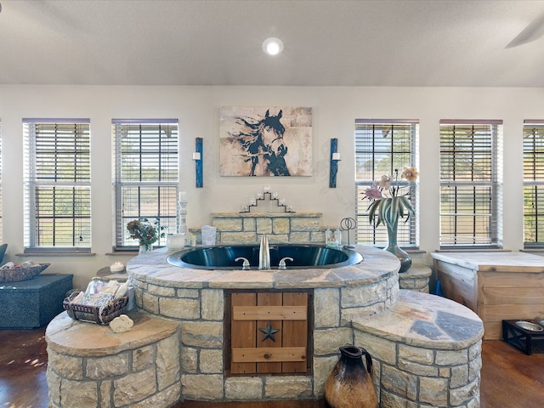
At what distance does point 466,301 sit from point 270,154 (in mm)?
2461

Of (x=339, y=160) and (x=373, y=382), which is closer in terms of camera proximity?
(x=373, y=382)

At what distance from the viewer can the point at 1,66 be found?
294cm

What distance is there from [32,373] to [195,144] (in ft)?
7.81

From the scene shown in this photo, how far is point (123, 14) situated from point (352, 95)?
93.2 inches

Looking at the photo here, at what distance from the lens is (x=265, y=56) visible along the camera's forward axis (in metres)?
2.83

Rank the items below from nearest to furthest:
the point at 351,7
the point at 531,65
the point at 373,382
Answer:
the point at 373,382 → the point at 351,7 → the point at 531,65

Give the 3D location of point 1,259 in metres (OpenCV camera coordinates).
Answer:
(-2.90, 0.60, 3.06)

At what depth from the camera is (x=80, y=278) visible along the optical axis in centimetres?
322

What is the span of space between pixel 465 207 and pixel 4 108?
5405mm

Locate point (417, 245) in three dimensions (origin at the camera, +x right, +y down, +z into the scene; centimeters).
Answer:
(171, 48, 335)

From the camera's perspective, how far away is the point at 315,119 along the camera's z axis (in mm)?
3281

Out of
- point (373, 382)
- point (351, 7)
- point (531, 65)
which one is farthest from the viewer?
point (531, 65)

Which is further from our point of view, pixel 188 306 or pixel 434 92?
pixel 434 92

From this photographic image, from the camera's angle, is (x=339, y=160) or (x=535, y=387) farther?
(x=339, y=160)

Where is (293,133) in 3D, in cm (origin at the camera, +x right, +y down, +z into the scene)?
(25, -81, 326)

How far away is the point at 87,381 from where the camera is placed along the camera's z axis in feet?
4.91

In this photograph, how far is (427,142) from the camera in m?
3.31

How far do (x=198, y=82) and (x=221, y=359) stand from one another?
276cm

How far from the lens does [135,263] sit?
225 centimetres

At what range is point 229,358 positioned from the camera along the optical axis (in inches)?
69.3

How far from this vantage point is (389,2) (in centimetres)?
229

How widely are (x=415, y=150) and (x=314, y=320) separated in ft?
8.36
